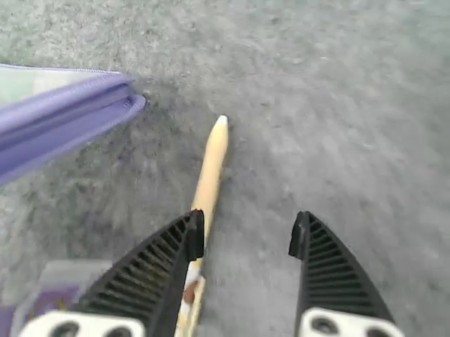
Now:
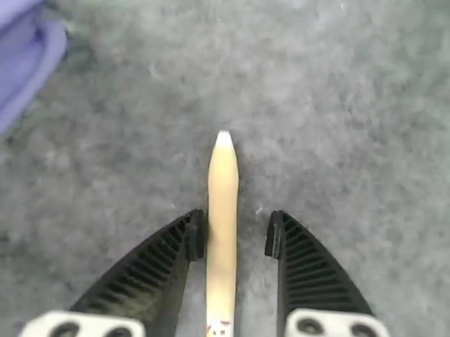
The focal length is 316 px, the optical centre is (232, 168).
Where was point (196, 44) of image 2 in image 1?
[236, 90]
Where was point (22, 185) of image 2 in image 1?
[125, 187]
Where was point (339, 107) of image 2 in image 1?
[334, 117]
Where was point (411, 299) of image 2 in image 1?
[416, 250]
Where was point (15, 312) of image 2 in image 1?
hidden
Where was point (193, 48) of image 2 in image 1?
[234, 92]
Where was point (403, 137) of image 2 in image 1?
[382, 132]
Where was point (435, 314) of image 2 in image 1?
[440, 263]
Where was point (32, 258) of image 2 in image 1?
[128, 238]
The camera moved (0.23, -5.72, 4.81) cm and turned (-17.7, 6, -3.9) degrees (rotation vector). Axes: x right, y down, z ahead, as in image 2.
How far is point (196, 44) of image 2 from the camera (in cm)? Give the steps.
Same point in image 1: (236, 90)
Lens distortion: small
Corrected for the turn = (236, 90) rotated by (17.7, -6, 3.9) degrees = (211, -27)
Disparity in y = -27 − 44 = -71 px
Pixels from centre = -27 − 168 = -195 px
Depth = (focal length × move down − pixels from centre × move ahead) / disparity = (316 × (-5.72) − (-195) × 4.81) / (-71) = (-1807.52 − (-937.95)) / (-71) = -869.57 / (-71) = 12.2 cm
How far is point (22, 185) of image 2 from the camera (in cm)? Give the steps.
Same point in image 1: (125, 187)
Lens distortion: small
Corrected for the turn = (125, 187) rotated by (17.7, -6, 3.9) degrees = (84, 77)
Disparity in y = 77 − 185 = -108 px
Pixels from centre = 77 − 168 = -91 px
Depth = (focal length × move down − pixels from centre × move ahead) / disparity = (316 × (-5.72) − (-91) × 4.81) / (-108) = (-1807.52 − (-437.71)) / (-108) = -1369.81 / (-108) = 12.7 cm
